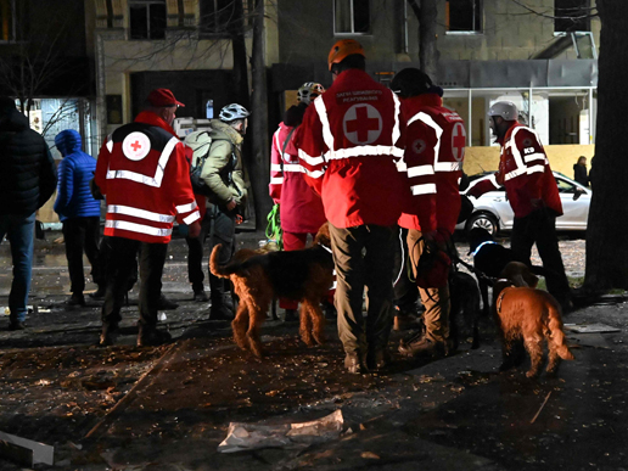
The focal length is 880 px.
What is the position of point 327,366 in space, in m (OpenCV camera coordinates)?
(0.09, 0.89, 5.90)

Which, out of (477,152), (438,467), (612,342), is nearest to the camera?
(438,467)

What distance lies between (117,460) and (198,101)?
2458 centimetres

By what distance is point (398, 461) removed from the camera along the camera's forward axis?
3991 millimetres

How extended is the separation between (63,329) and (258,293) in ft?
8.43

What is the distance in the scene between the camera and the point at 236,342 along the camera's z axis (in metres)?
6.44

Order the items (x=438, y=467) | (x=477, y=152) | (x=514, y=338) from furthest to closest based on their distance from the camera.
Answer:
(x=477, y=152), (x=514, y=338), (x=438, y=467)

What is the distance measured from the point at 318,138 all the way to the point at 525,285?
165 cm

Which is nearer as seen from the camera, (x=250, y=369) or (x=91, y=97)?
(x=250, y=369)

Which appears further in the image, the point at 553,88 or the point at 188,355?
the point at 553,88

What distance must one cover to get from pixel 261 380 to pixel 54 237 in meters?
15.6

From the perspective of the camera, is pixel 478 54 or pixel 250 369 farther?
pixel 478 54

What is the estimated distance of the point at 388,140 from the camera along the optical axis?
5479 mm

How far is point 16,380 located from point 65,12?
2502 centimetres

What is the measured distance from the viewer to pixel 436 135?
20.3 feet

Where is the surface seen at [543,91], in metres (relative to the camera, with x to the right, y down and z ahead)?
(7.27, -4.55, 27.61)

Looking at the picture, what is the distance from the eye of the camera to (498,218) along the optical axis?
17.7 meters

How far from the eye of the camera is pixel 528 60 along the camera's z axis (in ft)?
90.1

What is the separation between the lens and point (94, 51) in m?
28.1

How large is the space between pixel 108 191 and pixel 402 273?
2.37m

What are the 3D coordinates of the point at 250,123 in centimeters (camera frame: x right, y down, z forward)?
(-164, -288, 2252)

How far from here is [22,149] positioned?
789cm

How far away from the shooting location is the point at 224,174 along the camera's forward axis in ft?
26.7
